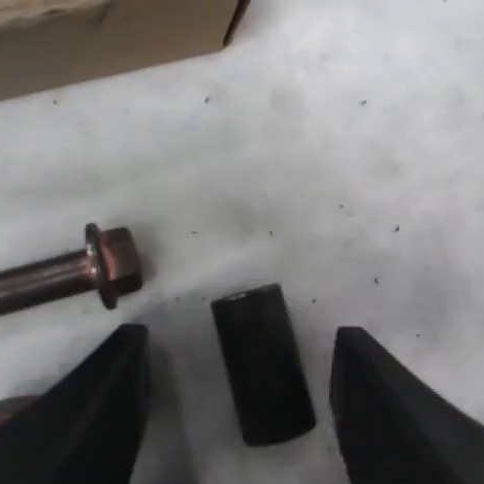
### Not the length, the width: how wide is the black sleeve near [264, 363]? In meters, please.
0.019m

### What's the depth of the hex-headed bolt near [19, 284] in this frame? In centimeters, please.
11.8cm

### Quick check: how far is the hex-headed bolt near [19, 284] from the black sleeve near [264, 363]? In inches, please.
2.4in

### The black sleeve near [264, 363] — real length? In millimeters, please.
37mm

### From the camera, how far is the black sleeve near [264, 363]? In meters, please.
0.125m

